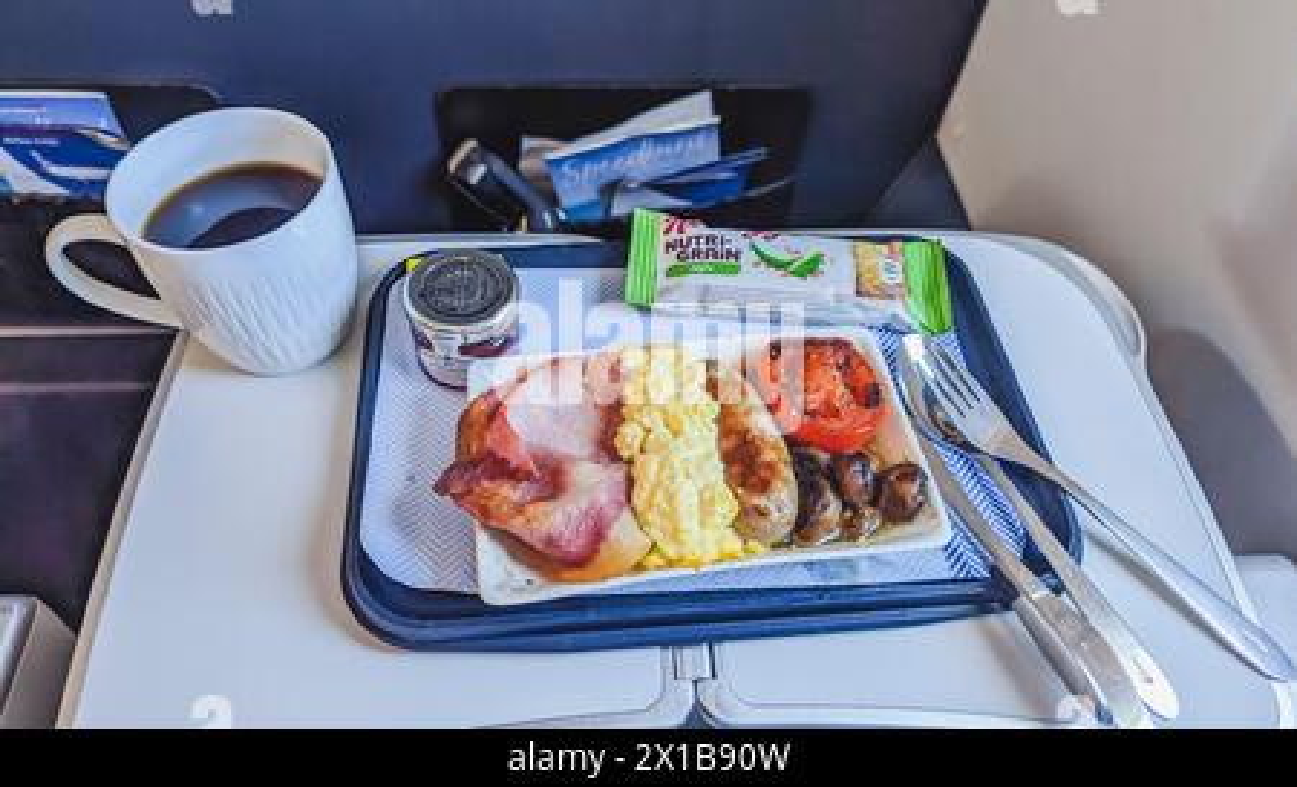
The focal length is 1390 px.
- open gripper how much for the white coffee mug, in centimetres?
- 9.8 cm
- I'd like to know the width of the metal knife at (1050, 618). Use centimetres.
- 1.7 cm
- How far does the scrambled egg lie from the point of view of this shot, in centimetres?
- 55.2 cm
